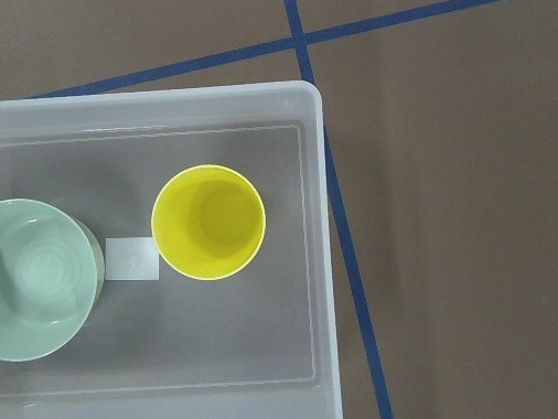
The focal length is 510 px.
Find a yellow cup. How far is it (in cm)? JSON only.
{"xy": [208, 217], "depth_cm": 41.9}
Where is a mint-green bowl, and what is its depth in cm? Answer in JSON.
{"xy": [22, 265], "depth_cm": 42.0}
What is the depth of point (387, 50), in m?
0.430
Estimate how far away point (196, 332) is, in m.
0.417
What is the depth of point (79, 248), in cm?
42.2
